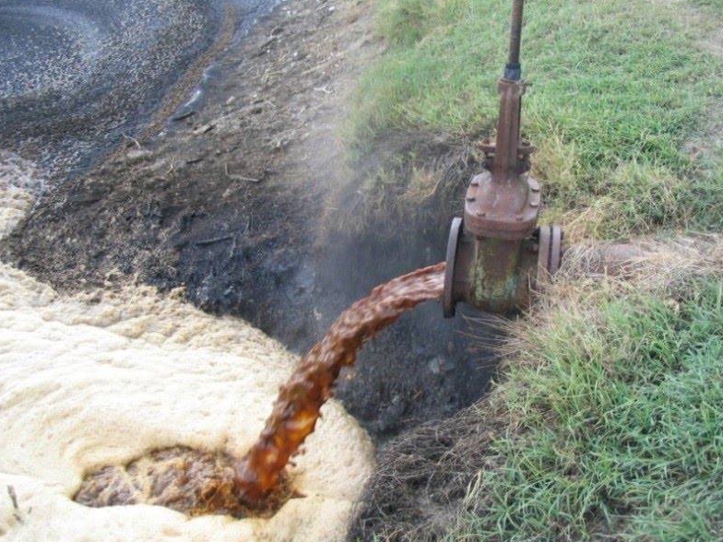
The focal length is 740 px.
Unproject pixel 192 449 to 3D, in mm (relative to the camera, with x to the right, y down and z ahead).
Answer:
(-824, 869, 3589)

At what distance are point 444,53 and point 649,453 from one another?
11.9 feet

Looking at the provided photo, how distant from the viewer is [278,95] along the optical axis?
247 inches

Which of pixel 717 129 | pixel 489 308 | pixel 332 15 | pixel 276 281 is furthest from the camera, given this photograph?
pixel 332 15

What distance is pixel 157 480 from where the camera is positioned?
11.2 ft

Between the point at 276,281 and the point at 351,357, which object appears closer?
the point at 351,357

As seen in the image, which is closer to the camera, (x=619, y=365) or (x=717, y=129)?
(x=619, y=365)

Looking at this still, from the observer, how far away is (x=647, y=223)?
351cm

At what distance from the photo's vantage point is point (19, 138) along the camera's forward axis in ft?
21.0

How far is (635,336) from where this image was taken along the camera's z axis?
8.86 feet

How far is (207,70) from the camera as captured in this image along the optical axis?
23.6 ft

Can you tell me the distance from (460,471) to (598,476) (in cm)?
56

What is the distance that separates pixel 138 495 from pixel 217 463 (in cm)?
39

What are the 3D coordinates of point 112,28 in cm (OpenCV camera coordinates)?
(-290, -283, 857)

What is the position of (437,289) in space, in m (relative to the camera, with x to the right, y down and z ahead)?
(0.34, 0.09, 3.34)

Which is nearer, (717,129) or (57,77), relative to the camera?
(717,129)

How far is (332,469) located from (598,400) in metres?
1.47

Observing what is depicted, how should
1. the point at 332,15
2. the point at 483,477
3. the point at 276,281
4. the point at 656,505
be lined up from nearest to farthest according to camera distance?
the point at 656,505 → the point at 483,477 → the point at 276,281 → the point at 332,15

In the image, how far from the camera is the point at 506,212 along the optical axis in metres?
2.85

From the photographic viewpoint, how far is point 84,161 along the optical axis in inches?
237

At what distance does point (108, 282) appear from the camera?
186 inches

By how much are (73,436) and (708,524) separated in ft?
9.00

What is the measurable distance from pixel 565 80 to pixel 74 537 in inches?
142
